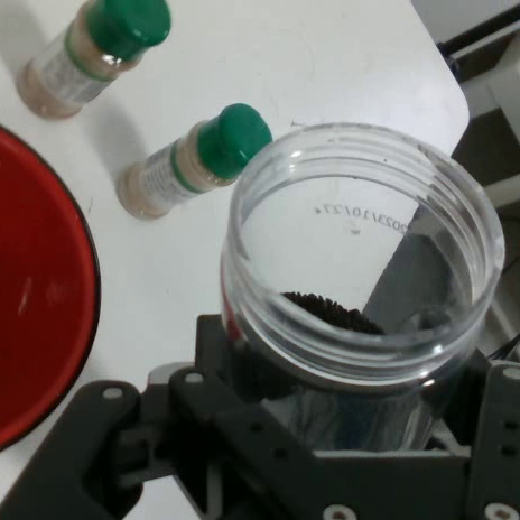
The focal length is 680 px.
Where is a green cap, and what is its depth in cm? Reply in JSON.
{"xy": [230, 140], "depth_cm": 34.2}
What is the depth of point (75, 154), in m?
0.40
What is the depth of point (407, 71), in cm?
66.2
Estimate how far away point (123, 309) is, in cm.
39.9
